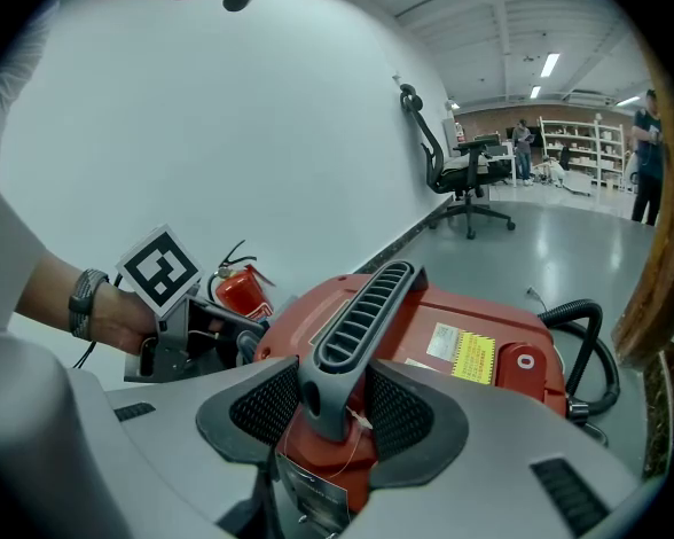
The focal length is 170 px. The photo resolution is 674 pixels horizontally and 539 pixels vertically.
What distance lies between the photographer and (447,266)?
2.888 ft

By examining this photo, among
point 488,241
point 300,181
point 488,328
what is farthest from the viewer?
point 488,241

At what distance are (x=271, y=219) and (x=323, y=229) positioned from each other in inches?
9.54

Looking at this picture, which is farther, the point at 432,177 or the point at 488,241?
the point at 432,177

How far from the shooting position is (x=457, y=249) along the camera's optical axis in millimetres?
992

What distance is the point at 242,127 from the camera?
1.502 feet

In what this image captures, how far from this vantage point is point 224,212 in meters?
0.489

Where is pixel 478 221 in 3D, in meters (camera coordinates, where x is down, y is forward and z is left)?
(-0.409, 1.224, -1.207)

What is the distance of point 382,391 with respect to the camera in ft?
0.264

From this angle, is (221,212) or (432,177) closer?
(221,212)

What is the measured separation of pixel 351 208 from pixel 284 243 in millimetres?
393

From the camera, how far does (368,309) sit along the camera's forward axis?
0.102 m

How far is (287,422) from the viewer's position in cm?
8.3

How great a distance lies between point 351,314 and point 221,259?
0.561 m

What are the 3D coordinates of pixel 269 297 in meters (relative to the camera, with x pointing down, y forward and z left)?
(0.105, 0.616, 0.251)

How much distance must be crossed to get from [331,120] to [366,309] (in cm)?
92.1

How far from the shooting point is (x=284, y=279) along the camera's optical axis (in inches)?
26.57

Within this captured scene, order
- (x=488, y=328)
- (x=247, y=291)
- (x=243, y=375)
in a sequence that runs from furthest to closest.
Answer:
1. (x=247, y=291)
2. (x=488, y=328)
3. (x=243, y=375)

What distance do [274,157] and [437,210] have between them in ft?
5.236

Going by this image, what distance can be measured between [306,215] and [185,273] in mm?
604

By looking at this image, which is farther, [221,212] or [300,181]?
[300,181]

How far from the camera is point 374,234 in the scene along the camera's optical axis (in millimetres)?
984

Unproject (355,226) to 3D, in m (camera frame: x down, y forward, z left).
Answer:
(-0.223, 0.881, -0.098)
